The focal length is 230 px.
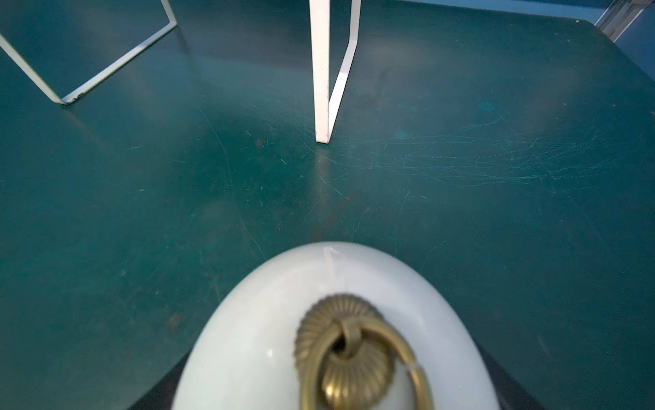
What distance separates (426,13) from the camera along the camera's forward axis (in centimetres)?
43.8

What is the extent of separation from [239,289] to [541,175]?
27.7 cm

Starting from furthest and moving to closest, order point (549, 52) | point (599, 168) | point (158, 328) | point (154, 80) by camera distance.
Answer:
point (549, 52) > point (154, 80) > point (599, 168) > point (158, 328)

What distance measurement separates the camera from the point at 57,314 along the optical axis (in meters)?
0.14

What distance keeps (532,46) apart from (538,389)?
0.45 m

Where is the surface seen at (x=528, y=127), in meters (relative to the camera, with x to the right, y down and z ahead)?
(0.224, -0.071, 0.255)

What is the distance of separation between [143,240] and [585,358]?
30.4 centimetres

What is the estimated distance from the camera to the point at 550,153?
0.769ft

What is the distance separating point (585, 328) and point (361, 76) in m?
0.30

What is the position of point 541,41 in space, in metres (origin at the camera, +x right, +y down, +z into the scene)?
(0.352, -0.236, 0.376)

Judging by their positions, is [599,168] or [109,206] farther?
[599,168]

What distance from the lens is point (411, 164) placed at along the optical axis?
22.2 centimetres

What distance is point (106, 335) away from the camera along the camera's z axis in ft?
0.45

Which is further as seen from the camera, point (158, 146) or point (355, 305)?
point (158, 146)

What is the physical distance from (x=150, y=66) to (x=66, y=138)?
13.7 cm

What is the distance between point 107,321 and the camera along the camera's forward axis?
0.14 meters

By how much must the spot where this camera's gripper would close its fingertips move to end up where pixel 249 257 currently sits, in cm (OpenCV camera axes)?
(-5.8, -0.9, 7.3)

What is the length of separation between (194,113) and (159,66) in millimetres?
126

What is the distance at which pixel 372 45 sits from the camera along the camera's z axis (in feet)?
1.17

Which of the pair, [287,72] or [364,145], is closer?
[364,145]

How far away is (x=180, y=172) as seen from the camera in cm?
21.1

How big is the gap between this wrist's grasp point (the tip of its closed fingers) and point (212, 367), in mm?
50

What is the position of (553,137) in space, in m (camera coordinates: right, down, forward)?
(0.244, -0.059, 0.247)

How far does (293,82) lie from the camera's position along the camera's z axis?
29.7cm

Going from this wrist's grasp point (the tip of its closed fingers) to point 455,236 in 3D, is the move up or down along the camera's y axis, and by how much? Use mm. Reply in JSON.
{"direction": "up", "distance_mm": 21}

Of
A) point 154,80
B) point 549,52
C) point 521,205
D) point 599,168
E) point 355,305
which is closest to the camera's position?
point 355,305

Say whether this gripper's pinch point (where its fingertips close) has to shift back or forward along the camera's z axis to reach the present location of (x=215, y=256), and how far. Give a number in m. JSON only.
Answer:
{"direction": "forward", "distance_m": 0.073}
